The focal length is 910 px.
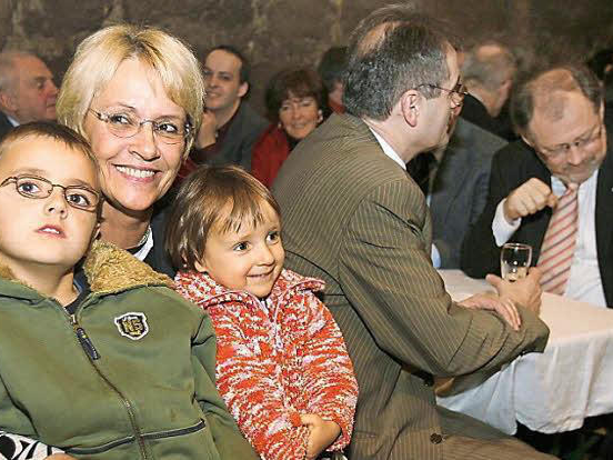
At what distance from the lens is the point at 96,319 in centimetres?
181

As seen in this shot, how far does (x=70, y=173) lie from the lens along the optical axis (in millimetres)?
1822

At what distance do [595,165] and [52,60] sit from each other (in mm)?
3991

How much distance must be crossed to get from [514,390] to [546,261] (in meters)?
0.87

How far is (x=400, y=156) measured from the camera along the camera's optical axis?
8.91 feet

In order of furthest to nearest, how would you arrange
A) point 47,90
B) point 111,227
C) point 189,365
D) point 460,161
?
1. point 47,90
2. point 460,161
3. point 111,227
4. point 189,365

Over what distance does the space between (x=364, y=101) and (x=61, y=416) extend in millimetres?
1382

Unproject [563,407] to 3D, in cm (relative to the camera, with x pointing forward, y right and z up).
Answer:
(288, 82, -56)

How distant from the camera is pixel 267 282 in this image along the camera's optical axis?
7.03 ft

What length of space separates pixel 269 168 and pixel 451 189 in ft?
5.24

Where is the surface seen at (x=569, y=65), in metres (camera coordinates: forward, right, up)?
(3.62, 1.05, 0.66)

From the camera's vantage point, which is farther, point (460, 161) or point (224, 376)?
point (460, 161)

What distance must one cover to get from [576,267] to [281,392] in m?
1.94

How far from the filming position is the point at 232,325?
2.05 meters

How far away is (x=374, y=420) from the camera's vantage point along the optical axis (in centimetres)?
241

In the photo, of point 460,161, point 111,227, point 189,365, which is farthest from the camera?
point 460,161

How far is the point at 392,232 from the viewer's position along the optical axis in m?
2.26

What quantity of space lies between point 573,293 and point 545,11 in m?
5.24

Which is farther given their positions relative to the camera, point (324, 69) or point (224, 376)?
point (324, 69)

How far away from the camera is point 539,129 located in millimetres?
3495

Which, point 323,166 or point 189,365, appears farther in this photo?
point 323,166

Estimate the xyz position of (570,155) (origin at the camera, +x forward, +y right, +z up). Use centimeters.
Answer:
(344, 100, 29)

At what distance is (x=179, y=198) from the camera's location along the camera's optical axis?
2.21 m
